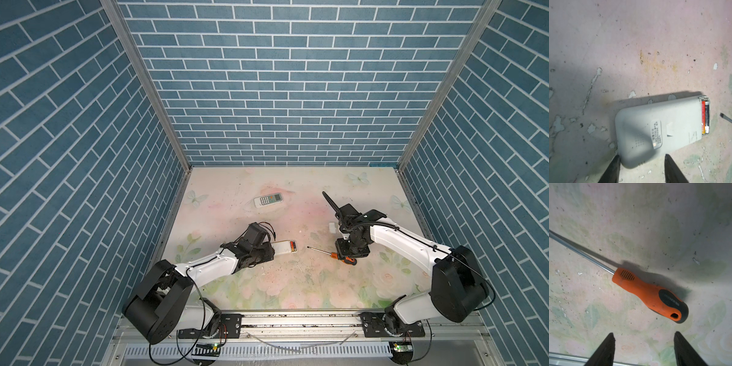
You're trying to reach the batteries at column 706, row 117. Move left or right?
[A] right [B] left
A
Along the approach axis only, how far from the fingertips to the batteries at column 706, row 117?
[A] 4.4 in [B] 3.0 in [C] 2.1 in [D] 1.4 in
C
